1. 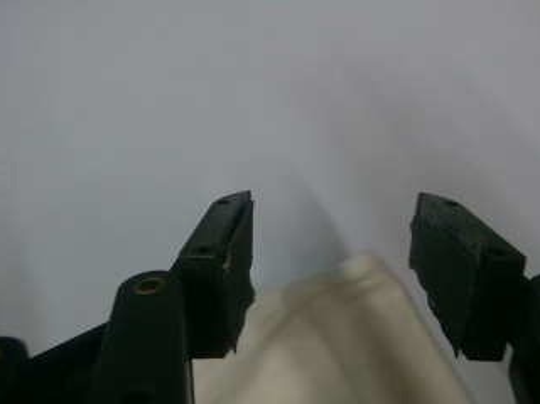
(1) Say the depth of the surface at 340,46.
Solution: 7.5 in.
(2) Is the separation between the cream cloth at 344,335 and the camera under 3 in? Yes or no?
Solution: No.
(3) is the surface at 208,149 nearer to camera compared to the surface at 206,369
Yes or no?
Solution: No.
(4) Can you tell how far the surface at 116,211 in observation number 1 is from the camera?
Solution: 6.8 in.
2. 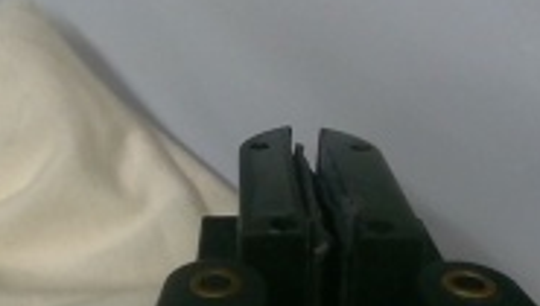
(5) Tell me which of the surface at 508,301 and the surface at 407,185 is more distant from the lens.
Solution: The surface at 407,185.
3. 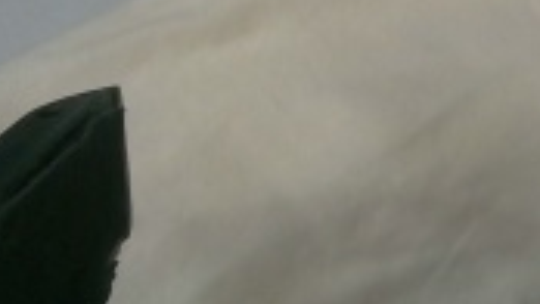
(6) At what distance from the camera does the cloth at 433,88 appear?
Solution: 7.0 in.
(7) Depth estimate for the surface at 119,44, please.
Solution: 8.3 in.
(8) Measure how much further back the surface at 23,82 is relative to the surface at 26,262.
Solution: 5.4 in.
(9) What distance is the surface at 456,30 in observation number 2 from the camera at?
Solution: 6.1 in.
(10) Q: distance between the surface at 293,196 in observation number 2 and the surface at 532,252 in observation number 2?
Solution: 2.6 in.
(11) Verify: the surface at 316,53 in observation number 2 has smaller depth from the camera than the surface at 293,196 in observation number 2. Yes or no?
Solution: No.
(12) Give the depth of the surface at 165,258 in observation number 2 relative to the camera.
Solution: 4.2 in.
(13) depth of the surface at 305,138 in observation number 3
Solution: 7.0 in.
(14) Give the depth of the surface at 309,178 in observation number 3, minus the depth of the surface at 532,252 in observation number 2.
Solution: 1.6 in.
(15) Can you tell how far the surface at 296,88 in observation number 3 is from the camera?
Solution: 7.4 in.
